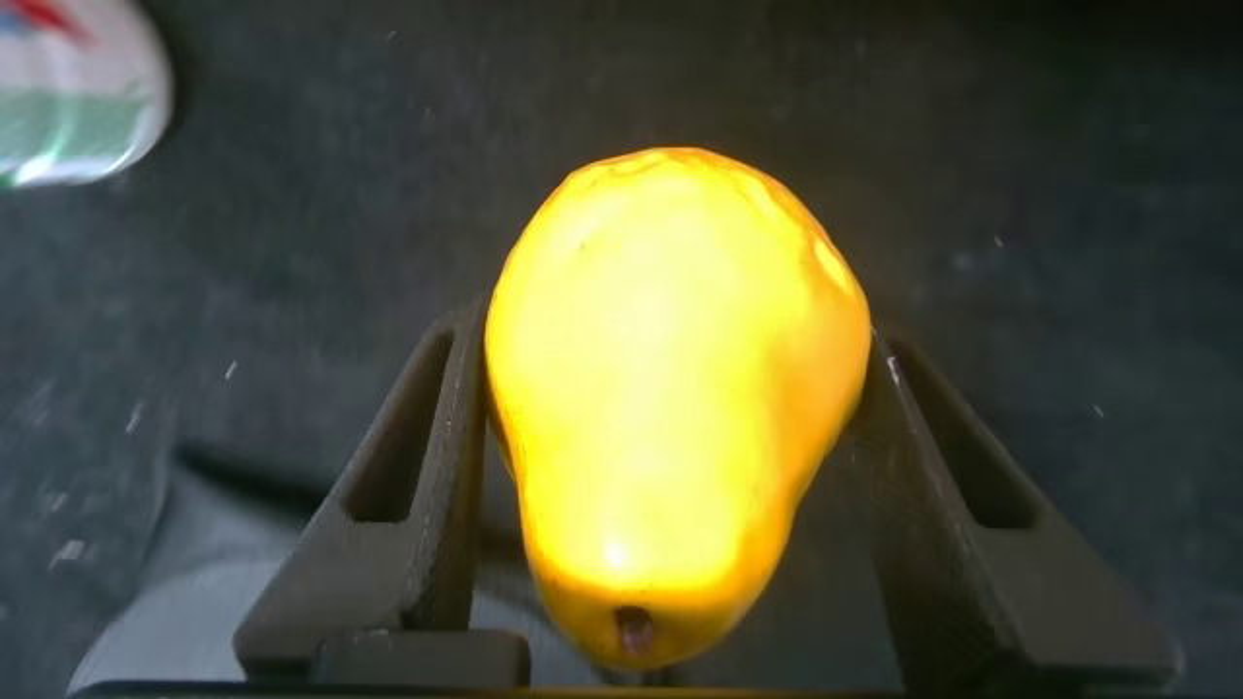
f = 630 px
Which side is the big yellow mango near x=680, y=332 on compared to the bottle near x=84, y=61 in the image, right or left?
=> Right.
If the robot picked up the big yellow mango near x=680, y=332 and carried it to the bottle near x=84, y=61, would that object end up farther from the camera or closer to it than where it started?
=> Farther.
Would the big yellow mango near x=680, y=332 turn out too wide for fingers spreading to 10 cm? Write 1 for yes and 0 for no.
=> 0
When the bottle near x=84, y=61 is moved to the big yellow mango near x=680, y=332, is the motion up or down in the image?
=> Down.
